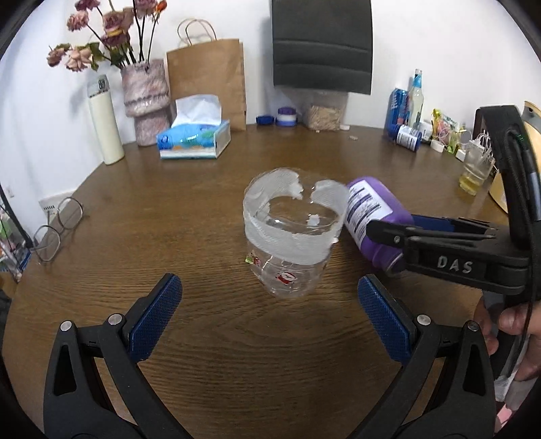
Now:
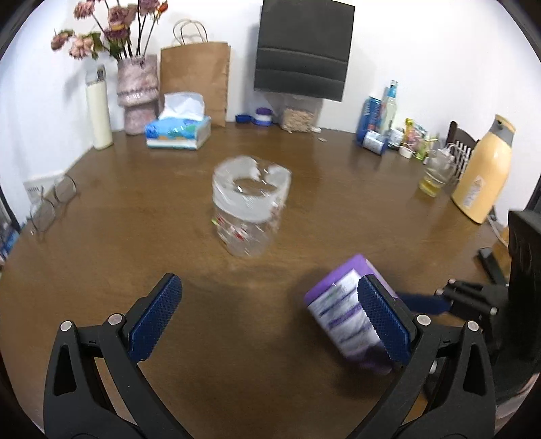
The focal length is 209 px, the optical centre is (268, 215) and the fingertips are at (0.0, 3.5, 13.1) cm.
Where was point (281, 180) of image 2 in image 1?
[335, 198]
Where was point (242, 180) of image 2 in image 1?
[280, 199]
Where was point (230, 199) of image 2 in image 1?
[269, 233]
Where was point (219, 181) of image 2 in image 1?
[250, 208]
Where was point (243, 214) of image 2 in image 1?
[288, 253]
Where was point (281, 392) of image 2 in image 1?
out of view
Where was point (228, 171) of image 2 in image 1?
[261, 190]
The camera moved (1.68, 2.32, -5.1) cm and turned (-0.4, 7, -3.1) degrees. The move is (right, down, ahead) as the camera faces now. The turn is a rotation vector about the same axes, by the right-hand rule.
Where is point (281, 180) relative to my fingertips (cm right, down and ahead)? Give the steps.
Same point in image 1: (335, 198)
Lens distortion: small
Without the rotation = (335, 198) rotated by (0.4, -7, 3.1) degrees = (309, 200)
Shift in x = 309 - 281 = 28 px
Pixels from centre = 309 - 268 = 41 px
Depth = (focal length * move right - pixels from centre * move ahead) / shift = (209 * 1.68 - 41 * (-5.1)) / 28 = (351.12 - (-209.1)) / 28 = 560.22 / 28 = 20.0 cm
Right of the camera = (x - centre x) * depth / focal length = (281 - 268) * 20.0 / 209 = 1.2 cm
Down from the camera = (y - centre y) * depth / focal length = (180 - 215) * 20.0 / 209 = -3.3 cm
Offset = (right, down, depth) - fingertips = (1.2, -3.3, 20.0) - (0.0, 3.5, 13.1) = (1.2, -6.8, 6.9) cm
Would closing now pinch that exact spot? no
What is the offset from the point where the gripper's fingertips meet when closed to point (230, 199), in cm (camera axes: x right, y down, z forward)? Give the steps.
Same point in image 1: (269, 233)
Lens distortion: small
Without the rotation = (269, 233) rotated by (0.4, -7, 3.1) degrees = (242, 231)
Shift in y = 231 - 199 = 32 px
Pixels from centre = 231 - 215 = 16 px
Depth = (focal length * move down - pixels from centre * move ahead) / shift = (209 * 2.32 - 16 * (-5.1)) / 32 = (484.88 - (-81.6)) / 32 = 566.48 / 32 = 17.7 cm
Right of the camera = (x - centre x) * depth / focal length = (230 - 268) * 17.7 / 209 = -3.2 cm
Down from the camera = (y - centre y) * depth / focal length = (199 - 215) * 17.7 / 209 = -1.4 cm
Offset = (right, down, depth) - fingertips = (-3.2, -1.4, 17.7) - (0.0, 3.5, 13.1) = (-3.2, -4.9, 4.6) cm
Would closing now pinch that exact spot? no
